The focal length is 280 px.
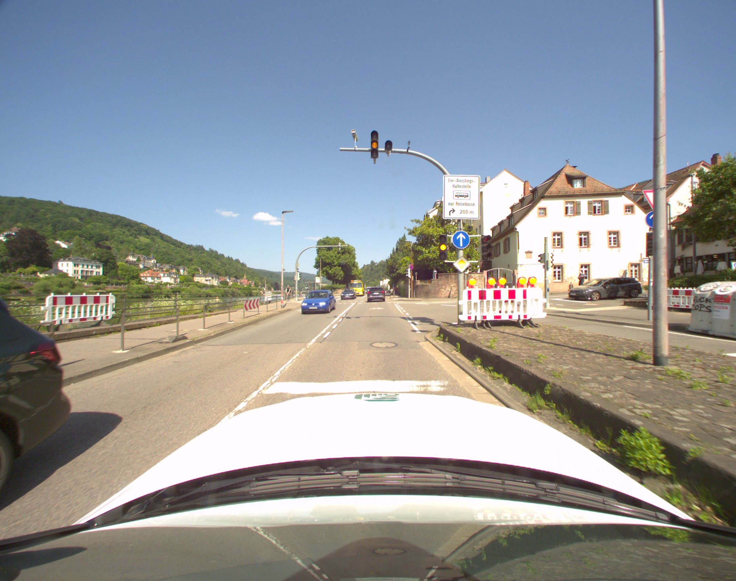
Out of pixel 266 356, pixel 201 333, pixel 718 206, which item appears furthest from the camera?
pixel 718 206

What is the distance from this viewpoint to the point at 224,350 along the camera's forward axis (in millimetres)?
6979

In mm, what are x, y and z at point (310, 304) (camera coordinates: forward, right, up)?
(16588, -3768, -924)

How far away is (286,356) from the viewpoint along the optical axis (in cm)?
617

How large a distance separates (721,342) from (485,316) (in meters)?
5.84

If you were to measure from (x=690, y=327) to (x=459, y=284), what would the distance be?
19366mm

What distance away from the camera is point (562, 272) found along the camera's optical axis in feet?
87.4

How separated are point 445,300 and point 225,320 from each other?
57.8 feet

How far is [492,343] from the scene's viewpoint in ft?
16.8

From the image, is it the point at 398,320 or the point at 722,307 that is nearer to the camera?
the point at 722,307

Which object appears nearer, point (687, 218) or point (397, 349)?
point (397, 349)

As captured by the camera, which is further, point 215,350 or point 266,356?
point 215,350

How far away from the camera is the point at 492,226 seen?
125 ft

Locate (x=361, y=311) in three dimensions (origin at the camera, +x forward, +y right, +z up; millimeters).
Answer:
(16822, -702, -1345)

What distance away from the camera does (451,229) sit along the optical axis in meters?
30.5

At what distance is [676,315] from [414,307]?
12.1 m

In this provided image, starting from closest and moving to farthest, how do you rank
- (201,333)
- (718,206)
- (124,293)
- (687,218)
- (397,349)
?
(397,349)
(201,333)
(124,293)
(718,206)
(687,218)

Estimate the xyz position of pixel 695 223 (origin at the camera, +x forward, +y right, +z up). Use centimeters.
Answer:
(1548, 1814, 362)

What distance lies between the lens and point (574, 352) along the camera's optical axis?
14.6ft

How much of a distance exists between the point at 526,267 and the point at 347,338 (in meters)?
24.6

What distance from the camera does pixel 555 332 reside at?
20.5 ft

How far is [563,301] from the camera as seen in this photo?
741 inches

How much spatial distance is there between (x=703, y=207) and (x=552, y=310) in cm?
1104
